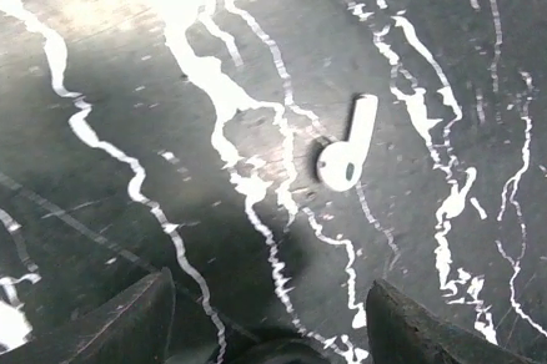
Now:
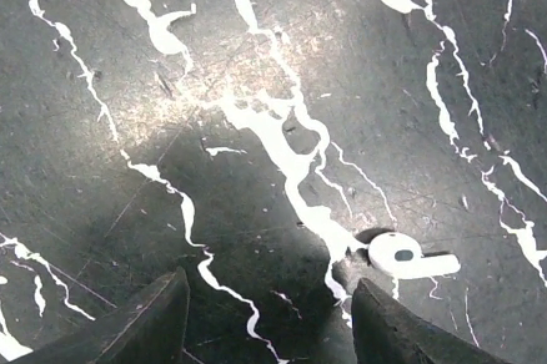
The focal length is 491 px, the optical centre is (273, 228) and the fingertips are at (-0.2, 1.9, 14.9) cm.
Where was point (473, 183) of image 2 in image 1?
[366, 44]
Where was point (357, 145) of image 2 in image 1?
out of view
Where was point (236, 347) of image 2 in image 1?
[119, 210]
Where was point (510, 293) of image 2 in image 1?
[398, 161]
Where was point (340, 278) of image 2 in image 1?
[230, 138]
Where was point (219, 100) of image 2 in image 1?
out of view
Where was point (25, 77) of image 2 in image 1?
out of view
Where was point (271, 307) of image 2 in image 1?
[157, 167]
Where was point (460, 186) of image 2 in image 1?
[352, 46]
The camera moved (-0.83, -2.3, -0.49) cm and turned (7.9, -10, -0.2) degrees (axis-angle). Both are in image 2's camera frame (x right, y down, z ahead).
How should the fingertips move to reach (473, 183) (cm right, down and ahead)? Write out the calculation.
In image 1: (366, 44)
Lens distortion: small
Corrected for the turn = (366, 44) rotated by (-7.9, 10, 0.2) degrees = (453, 112)
Parallax in y = 112 - 183 = -71 px
Pixels from centre = 112 - 228 = -116 px
Depth = (focal length · move down - pixels from centre · move ahead) / parallax = (491 · (-2.3) - (-116) · (-0.49)) / (-71) = (-1129.3 - 56.84) / (-71) = -1186.14 / (-71) = 16.7 cm
Right of the camera = (x - centre x) · depth / focal length = (473 - 273) · 16.7 / 491 = 6.8 cm
Down from the camera = (y - centre y) · depth / focal length = (183 - 228) · 16.7 / 491 = -1.5 cm
Offset = (right, down, depth) - fingertips = (6.8, -1.5, 16.7) - (-0.2, 1.9, 14.9) = (7.0, -3.4, 1.8) cm
Between the fingers? no
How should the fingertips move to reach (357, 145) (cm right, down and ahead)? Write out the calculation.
In image 1: out of view, so can't triangulate
Estimated depth ≈ 15.3 cm
Right of the camera = (x - centre x) · depth / focal length = (357 - 273) · 15.3 / 491 = 2.6 cm
Down from the camera = (y - centre y) · depth / focal length = (145 - 228) · 15.3 / 491 = -2.6 cm
Offset = (right, down, depth) - fingertips = (2.6, -2.6, 15.3) - (-0.2, 1.9, 14.9) = (2.8, -4.5, 0.4) cm
Between the fingers? no
